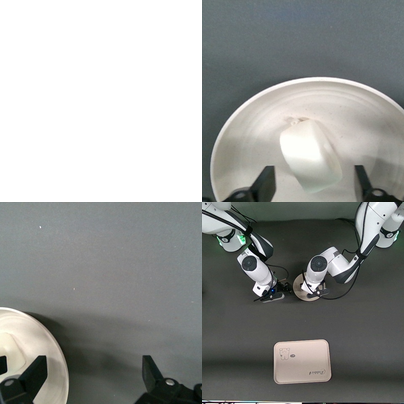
> How much more remote from the camera is the spot at (246, 45) than the spot at (370, 184)? Use inches. No need to be exact.
2 inches
> Please report the distance between the lens and the small white bun at (310, 156). Use inches. No need to be exact.
6 inches
> Measure how far the spot at (271, 56) and the spot at (244, 111) are from each other. Use inches. No need to be exact.
2 inches
> Please report the distance between the lens and the spot at (244, 111). Use inches. No need to be exact.
7 inches
> Please report the distance between the lens and the spot at (342, 124). Use inches. No need to be exact.
7 inches
> What is the depth value of the spot at (281, 86)? Use inches. No need to be exact.
6 inches
